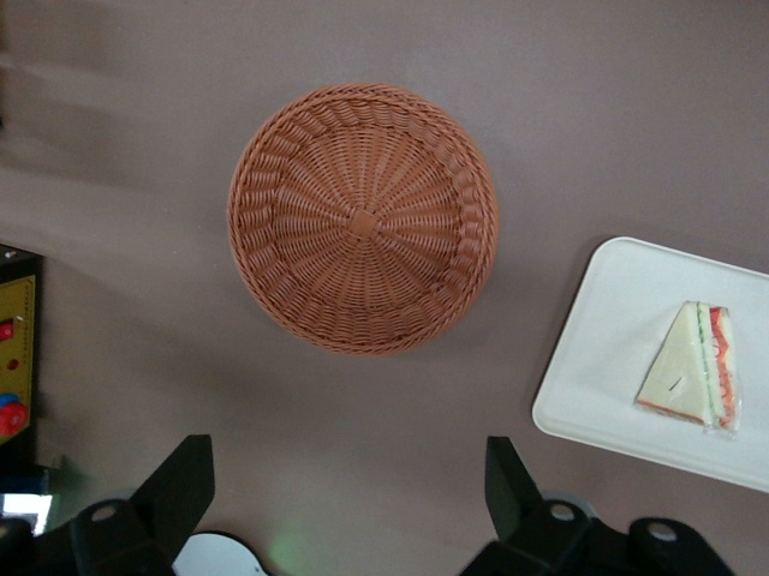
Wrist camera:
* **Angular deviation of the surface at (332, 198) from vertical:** 87 deg
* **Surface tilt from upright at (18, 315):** 3 deg
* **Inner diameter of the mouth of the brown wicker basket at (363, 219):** 10.8 inches
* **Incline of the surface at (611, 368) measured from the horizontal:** 0 deg
